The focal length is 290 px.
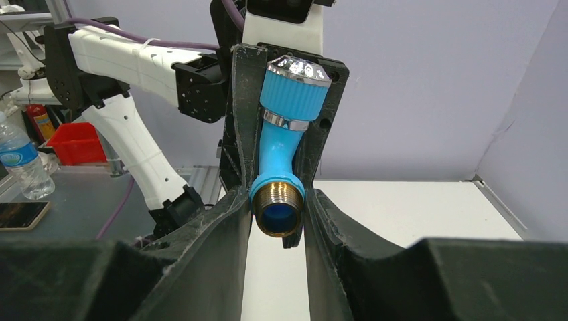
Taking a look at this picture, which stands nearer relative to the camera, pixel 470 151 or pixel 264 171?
pixel 264 171

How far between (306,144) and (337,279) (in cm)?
12.1

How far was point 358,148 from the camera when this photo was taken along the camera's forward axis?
795 mm

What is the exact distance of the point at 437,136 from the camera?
77.7 centimetres

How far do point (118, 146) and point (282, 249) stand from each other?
1.203 feet

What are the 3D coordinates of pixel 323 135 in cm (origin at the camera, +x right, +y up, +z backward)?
(2.8, 1.6, -19.3)

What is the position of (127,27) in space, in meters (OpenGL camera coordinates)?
(-0.335, 0.287, -0.621)

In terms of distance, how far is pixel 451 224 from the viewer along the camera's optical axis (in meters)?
0.669

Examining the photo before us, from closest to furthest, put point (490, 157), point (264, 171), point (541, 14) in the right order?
point (264, 171)
point (541, 14)
point (490, 157)

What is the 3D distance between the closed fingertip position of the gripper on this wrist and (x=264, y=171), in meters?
0.014

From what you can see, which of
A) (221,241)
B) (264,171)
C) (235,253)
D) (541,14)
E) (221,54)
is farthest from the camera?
(541,14)

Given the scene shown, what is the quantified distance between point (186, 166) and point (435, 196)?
0.687 m

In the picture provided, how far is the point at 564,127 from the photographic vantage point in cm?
58.3

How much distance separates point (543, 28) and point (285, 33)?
29.08 inches

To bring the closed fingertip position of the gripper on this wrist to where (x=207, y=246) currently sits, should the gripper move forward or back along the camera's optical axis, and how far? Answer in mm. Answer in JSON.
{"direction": "back", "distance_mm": 75}

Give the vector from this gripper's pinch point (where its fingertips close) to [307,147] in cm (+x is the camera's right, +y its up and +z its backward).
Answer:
(1.9, 2.6, -3.9)

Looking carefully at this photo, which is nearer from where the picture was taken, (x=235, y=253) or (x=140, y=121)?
(x=235, y=253)

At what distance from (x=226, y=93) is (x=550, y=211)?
73.0 cm

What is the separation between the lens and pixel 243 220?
0.418 feet

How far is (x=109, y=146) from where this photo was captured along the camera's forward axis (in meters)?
0.748

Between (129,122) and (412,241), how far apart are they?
60.1 cm

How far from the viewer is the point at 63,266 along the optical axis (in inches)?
1.26

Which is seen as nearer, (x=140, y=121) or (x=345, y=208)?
(x=140, y=121)

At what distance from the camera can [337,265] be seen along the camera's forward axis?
0.242ft

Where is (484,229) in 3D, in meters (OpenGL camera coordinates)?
(0.465, -0.162, -0.655)

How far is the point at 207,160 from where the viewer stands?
827 mm

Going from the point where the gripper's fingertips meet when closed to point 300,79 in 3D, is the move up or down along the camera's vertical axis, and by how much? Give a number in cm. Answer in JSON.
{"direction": "up", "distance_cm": 5.9}
